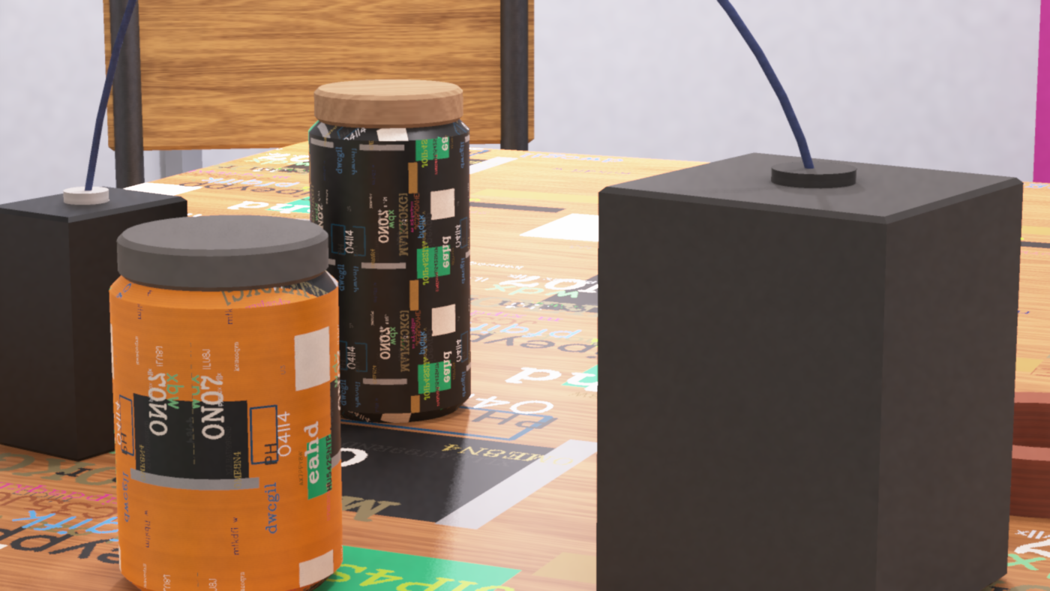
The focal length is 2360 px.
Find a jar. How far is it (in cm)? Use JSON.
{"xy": [396, 243], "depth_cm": 107.6}
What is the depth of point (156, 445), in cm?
83.2
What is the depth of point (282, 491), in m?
0.84
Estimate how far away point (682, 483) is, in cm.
82.5
